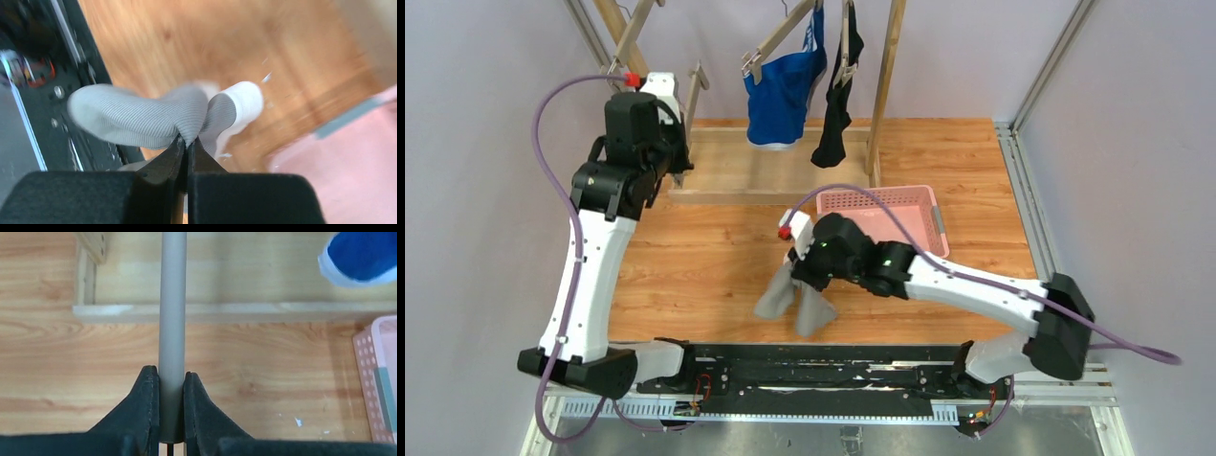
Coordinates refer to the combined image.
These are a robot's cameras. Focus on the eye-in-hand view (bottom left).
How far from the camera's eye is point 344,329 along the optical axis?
530 millimetres

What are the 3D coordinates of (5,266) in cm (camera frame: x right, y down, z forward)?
(-31.6, -12.6, 52.7)

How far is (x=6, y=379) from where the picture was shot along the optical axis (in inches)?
19.48

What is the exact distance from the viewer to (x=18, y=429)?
0.48 meters

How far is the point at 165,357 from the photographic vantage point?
0.424ft

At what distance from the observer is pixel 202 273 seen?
532 millimetres

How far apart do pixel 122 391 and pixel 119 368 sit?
0.03 m

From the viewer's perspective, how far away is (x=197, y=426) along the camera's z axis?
3.38 inches

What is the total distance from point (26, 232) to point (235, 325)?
37.5 cm

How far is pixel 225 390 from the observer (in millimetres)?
506

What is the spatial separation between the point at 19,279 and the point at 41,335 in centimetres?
10.3

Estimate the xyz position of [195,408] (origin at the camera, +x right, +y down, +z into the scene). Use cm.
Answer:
(-0.1, 1.9, 9.9)

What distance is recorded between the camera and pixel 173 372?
0.419ft

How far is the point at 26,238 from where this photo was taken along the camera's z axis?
538 mm

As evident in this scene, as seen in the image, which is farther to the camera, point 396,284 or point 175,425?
point 396,284

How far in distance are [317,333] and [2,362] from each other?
483 millimetres

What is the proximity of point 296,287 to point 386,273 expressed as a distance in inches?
12.25

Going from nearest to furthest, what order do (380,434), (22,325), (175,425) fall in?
1. (175,425)
2. (380,434)
3. (22,325)

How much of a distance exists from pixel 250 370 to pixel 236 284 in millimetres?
134

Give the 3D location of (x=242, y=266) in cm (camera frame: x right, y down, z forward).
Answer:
(6.8, -12.2, 53.7)

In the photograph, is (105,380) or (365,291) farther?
(365,291)

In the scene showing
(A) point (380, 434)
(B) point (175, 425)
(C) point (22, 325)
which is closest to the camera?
(B) point (175, 425)
